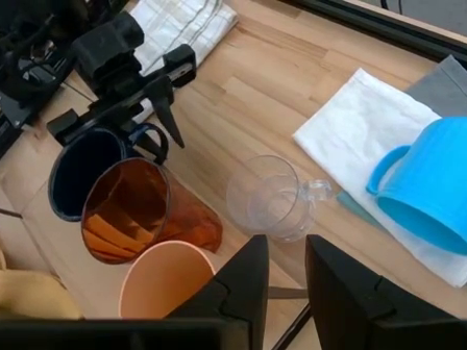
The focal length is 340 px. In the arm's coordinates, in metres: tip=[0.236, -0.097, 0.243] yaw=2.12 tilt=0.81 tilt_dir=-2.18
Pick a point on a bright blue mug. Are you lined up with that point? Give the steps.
Bright blue mug: at (443, 196)
Spot straight below the gripper: (371, 295)
Error right in the image: about 0.065 m
Error up in the image: about 0.061 m
Image right, in the arm's axes = (cos(yaw), sin(yaw)) = (cos(2.12), sin(2.12)) = (-0.522, 0.853)
Image up, in the arm's axes = (-sin(yaw), cos(yaw)) = (-0.853, -0.522)
Move = error right * image right + error up * image up = 0.065 * (-0.522, 0.853) + 0.061 * (-0.853, -0.522) = (-0.086, 0.024) m
New position = tip + move = (0.236, -0.097) + (-0.086, 0.024) = (0.150, -0.073) m
Distance to move = sqrt((-0.086)^2 + 0.024^2) = 0.089 m
Lined up (within 0.02 m)? 0.089 >= 0.02, so no
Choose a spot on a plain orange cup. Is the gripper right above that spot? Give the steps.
Plain orange cup: at (174, 267)
Spot straight below the gripper: (371, 295)
Error right in the image: about -0.123 m
Error up in the image: about 0.014 m
Image right, in the arm's axes = (cos(yaw), sin(yaw)) = (cos(2.12), sin(2.12)) = (-0.522, 0.853)
Image up, in the arm's axes = (-sin(yaw), cos(yaw)) = (-0.853, -0.522)
Move = error right * image right + error up * image up = -0.123 * (-0.522, 0.853) + 0.014 * (-0.853, -0.522) = (0.052, -0.112) m
New position = tip + move = (0.236, -0.097) + (0.052, -0.112) = (0.288, -0.209) m
Distance to move = sqrt(0.052^2 + (-0.112)^2) = 0.123 m
Lined up (within 0.02 m)? 0.123 >= 0.02, so no
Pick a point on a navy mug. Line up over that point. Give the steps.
Navy mug: at (98, 149)
Spot straight below the gripper: (371, 295)
Error right in the image: about -0.250 m
Error up in the image: about 0.147 m
Image right, in the arm's axes = (cos(yaw), sin(yaw)) = (cos(2.12), sin(2.12)) = (-0.522, 0.853)
Image up, in the arm's axes = (-sin(yaw), cos(yaw)) = (-0.853, -0.522)
Move = error right * image right + error up * image up = -0.250 * (-0.522, 0.853) + 0.147 * (-0.853, -0.522) = (0.005, -0.290) m
New position = tip + move = (0.236, -0.097) + (0.005, -0.290) = (0.241, -0.387) m
Distance to move = sqrt(0.005^2 + (-0.290)^2) = 0.290 m
Lined up before moving (within 0.02 m)? 0.290 >= 0.02, so no
